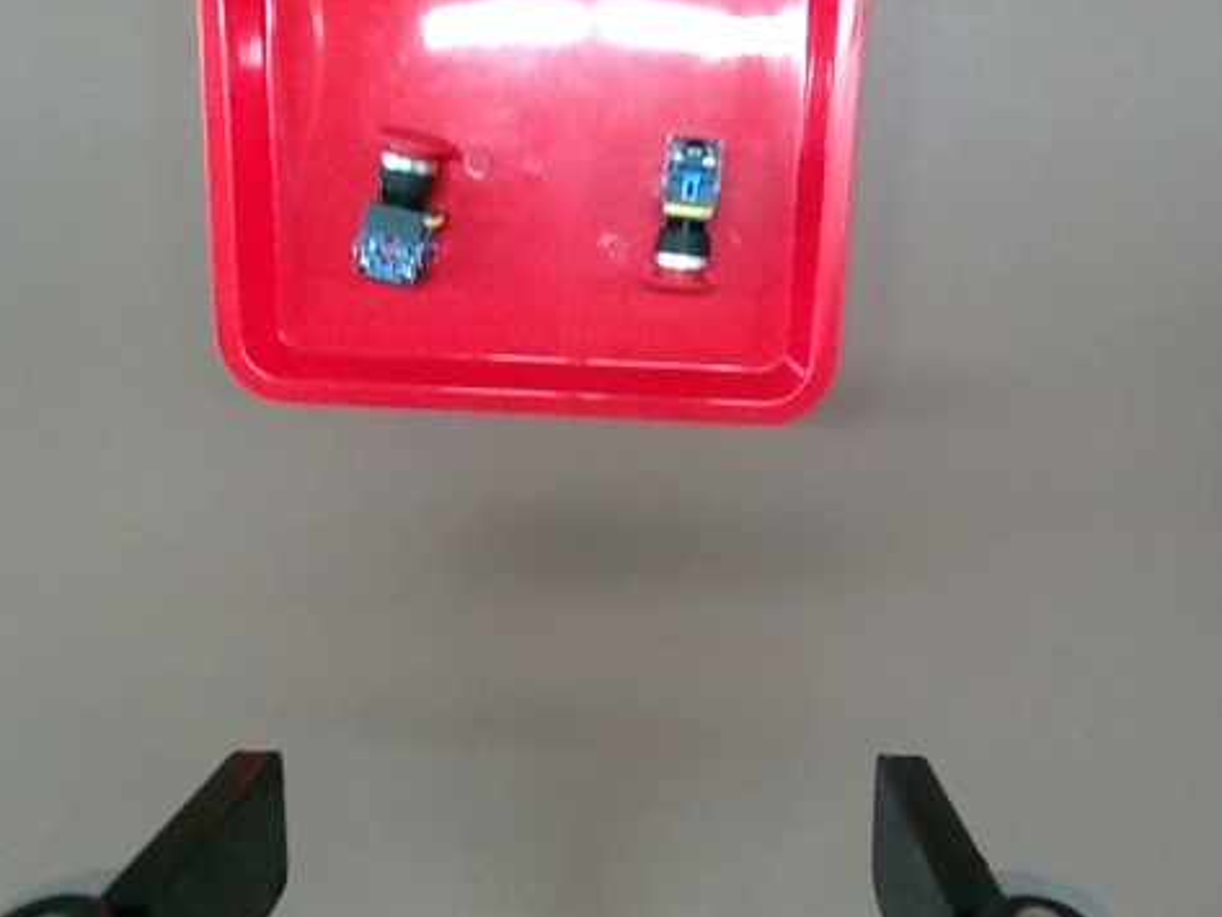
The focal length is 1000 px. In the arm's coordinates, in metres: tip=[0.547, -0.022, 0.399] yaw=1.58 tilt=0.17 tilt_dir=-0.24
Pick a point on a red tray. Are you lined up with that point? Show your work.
Red tray: at (548, 32)
Where the gripper would land: (657, 330)
Offset right in the image ≈ -0.056 m
Offset up in the image ≈ 0.159 m
Image right, in the arm's axes = (cos(yaw), sin(yaw)) = (cos(1.58), sin(1.58)) = (-0.009, 1.000)
Image up, in the arm's axes = (-sin(yaw), cos(yaw)) = (-1.000, -0.009)
Move = offset right × image right + offset up × image up = -0.056 × (-0.009, 1.000) + 0.159 × (-1.000, -0.009) = (-0.158, -0.057) m
Goal = tip + move = (0.547, -0.022) + (-0.158, -0.057) = (0.389, -0.079) m
Length of the move = √((-0.158)² + (-0.057)²) = 0.168 m
Lined up (within 0.02 m)? 0.168 ≥ 0.02, so no
